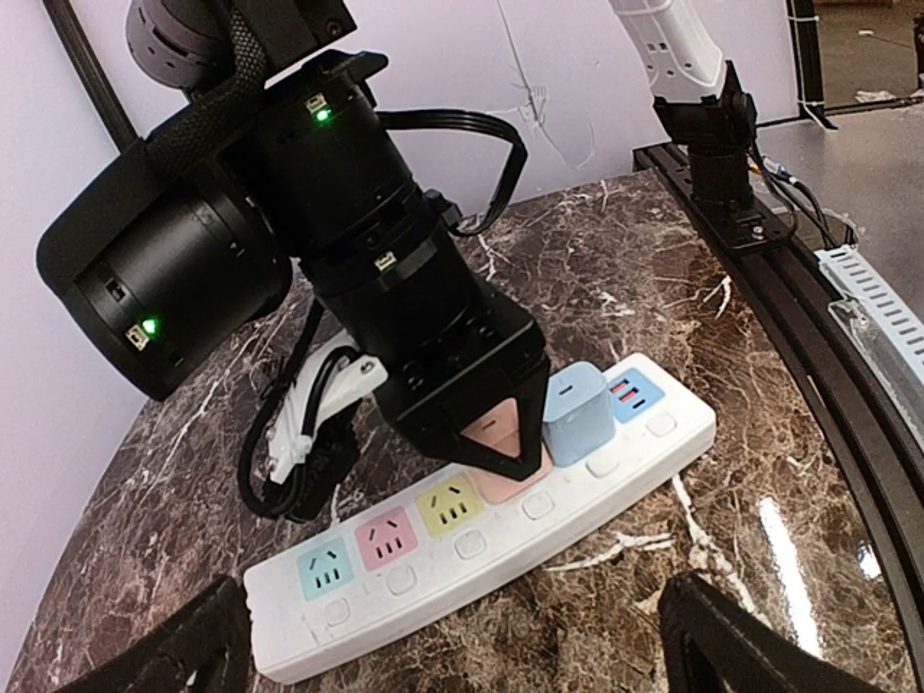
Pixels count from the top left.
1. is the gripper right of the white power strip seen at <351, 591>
Yes.
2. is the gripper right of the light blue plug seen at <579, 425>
No.
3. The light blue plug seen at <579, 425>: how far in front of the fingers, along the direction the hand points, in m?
The light blue plug seen at <579, 425>: 0.150 m.
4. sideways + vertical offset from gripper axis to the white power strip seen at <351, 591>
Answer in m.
Move the gripper 0.058 m left and 0.136 m down.
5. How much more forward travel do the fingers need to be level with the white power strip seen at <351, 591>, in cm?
Around 11.0 cm forward.
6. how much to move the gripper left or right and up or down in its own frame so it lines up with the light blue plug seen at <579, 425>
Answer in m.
To center the light blue plug seen at <579, 425> on the tool axis, the gripper moves 0.064 m right and 0.051 m down.
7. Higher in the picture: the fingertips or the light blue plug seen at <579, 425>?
In the picture, the light blue plug seen at <579, 425> appears higher than the fingertips.
